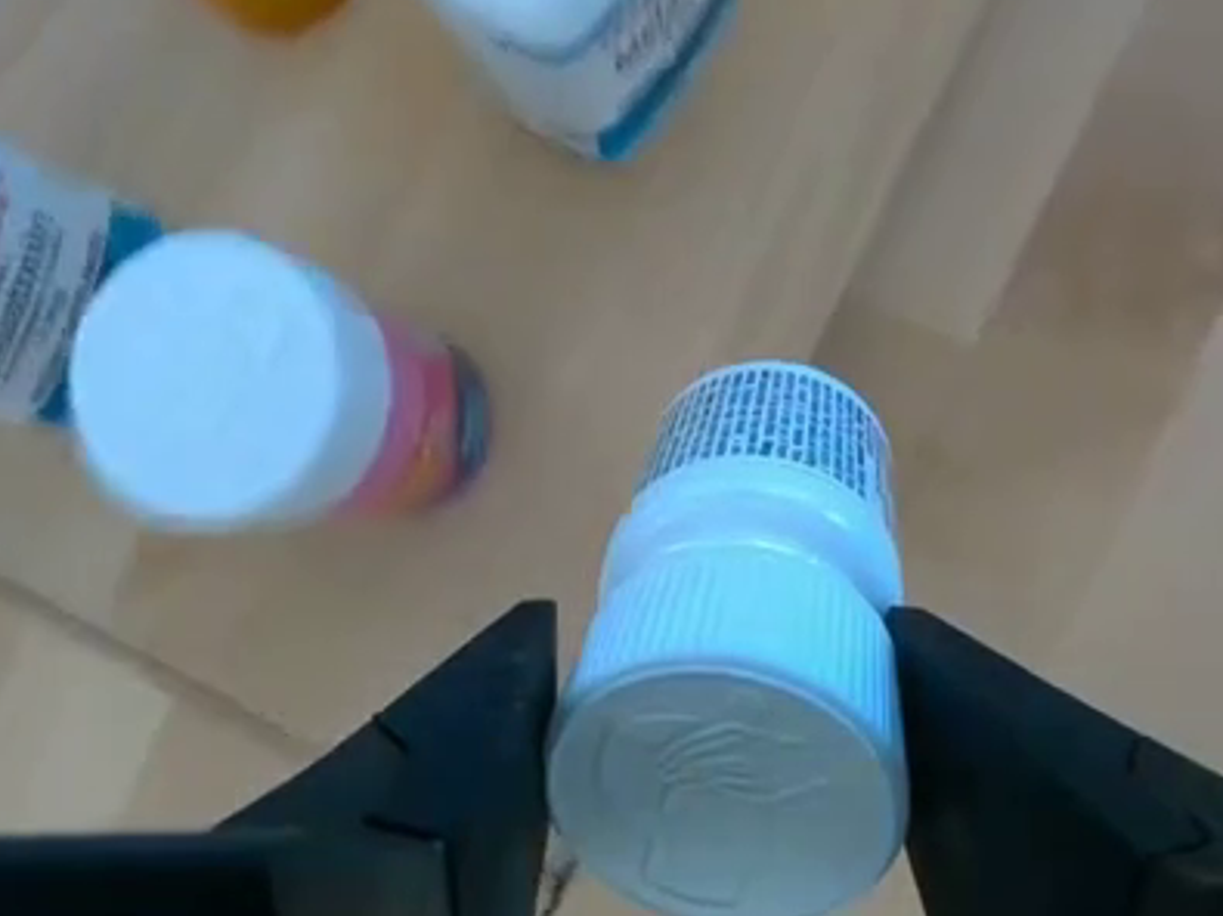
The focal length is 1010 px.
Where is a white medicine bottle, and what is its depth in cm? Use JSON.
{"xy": [763, 478], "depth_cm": 11.3}
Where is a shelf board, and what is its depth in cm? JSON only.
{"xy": [1128, 289], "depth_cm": 23.5}
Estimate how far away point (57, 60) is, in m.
0.215
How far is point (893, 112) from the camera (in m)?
0.196
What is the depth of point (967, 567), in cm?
23.9
